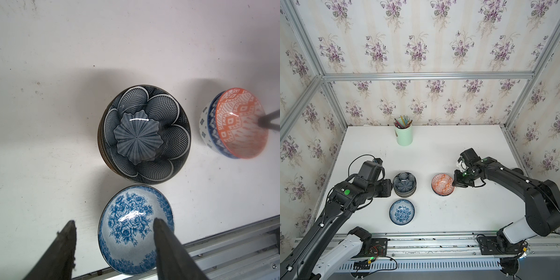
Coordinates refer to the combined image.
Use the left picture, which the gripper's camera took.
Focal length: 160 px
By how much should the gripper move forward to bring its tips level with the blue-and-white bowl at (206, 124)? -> Roughly 194 millimeters
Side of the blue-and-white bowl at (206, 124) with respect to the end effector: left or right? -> Right
